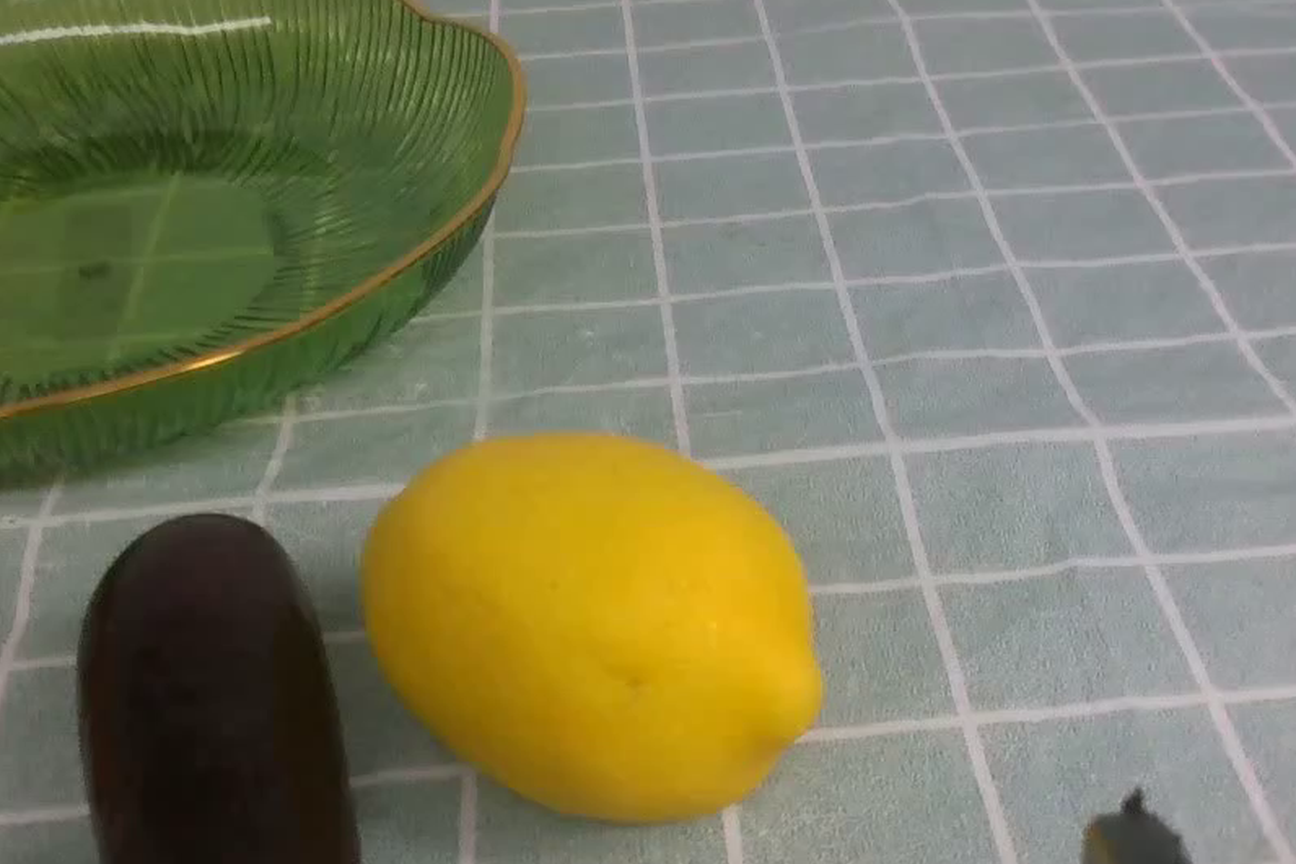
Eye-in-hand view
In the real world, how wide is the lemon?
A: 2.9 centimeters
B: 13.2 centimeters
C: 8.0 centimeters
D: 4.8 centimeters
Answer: C
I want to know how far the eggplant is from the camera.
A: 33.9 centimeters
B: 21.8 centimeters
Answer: B
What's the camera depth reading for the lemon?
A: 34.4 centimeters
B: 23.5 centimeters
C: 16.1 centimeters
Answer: B
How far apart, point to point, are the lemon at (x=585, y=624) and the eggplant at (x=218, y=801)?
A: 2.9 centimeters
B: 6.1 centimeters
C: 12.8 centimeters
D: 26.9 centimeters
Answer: B
